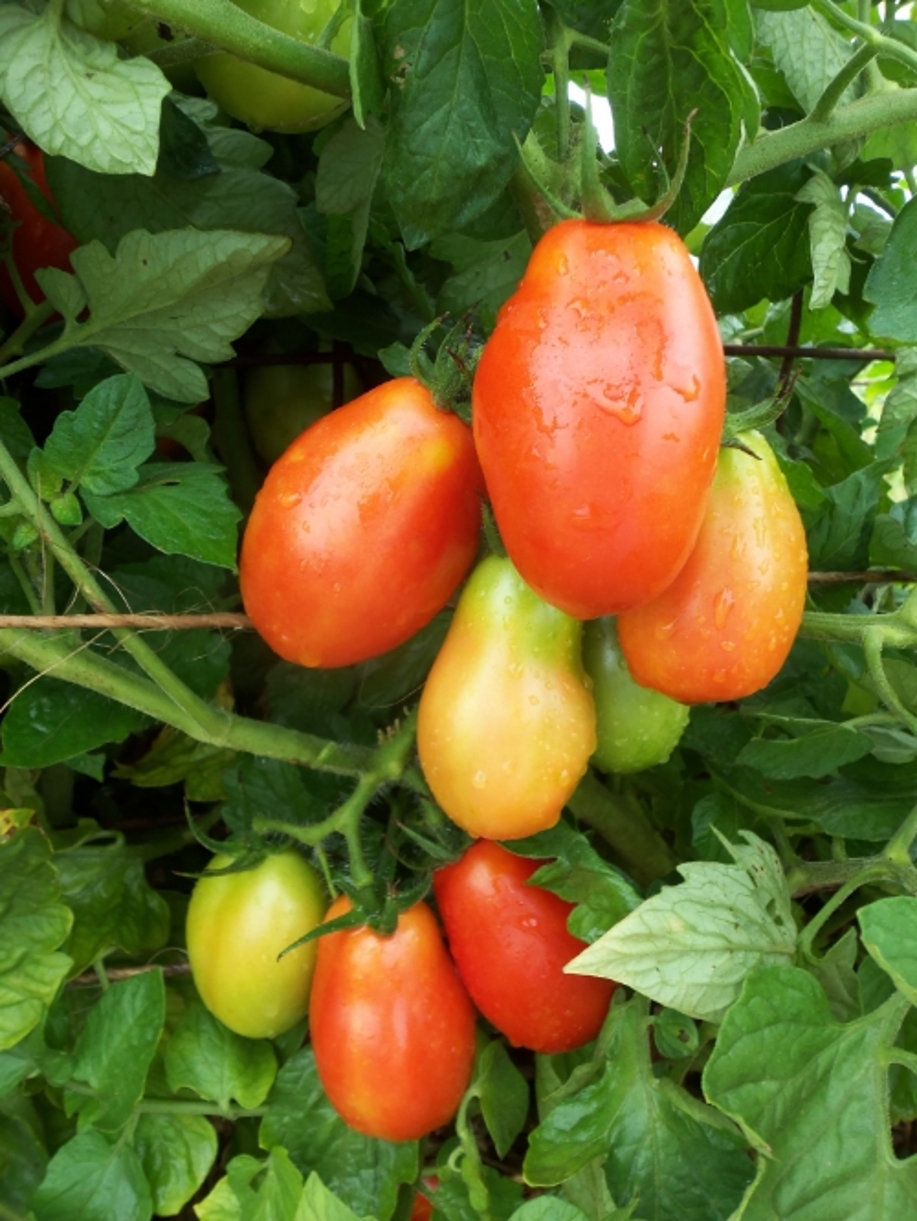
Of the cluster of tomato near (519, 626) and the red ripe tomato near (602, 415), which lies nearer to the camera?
red ripe tomato
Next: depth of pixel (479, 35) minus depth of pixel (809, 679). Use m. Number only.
-0.108
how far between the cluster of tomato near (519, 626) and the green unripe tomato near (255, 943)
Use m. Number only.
0.119
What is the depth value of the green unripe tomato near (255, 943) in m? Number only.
0.415
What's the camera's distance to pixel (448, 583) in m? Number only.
0.372
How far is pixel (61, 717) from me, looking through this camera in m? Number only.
0.398
